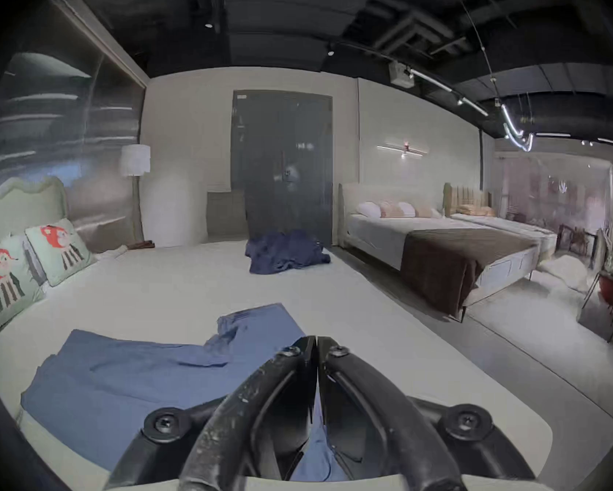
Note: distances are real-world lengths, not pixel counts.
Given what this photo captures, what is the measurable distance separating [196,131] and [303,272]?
273.2cm

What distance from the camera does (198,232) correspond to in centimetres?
263.6

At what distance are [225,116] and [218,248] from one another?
2.30m

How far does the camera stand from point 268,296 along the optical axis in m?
0.57

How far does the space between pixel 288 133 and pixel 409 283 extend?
245.6 cm

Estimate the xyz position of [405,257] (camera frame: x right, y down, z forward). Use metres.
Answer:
(0.855, 0.104, 1.658)

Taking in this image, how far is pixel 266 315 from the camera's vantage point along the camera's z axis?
0.46m

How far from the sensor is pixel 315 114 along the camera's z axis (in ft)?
8.78

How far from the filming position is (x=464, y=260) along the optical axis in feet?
3.48

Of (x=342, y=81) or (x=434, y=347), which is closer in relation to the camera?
(x=434, y=347)

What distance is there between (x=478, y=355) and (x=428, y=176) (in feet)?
11.37

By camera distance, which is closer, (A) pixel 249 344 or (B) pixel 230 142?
(A) pixel 249 344

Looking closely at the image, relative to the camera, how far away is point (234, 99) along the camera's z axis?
2353mm

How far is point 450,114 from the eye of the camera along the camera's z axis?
316.9cm

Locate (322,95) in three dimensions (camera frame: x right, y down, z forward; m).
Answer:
(0.200, -2.247, 2.615)

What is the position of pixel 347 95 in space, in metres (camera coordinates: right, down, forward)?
(0.602, -2.353, 2.694)

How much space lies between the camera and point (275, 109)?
8.302ft

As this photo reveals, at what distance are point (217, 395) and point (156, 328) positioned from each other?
10.60 inches

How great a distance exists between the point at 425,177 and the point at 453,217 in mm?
956

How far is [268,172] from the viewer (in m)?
2.74

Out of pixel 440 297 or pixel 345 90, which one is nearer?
pixel 440 297

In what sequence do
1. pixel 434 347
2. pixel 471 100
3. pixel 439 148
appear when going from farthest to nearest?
pixel 439 148, pixel 471 100, pixel 434 347

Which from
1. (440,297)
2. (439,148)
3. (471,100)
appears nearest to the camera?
(440,297)
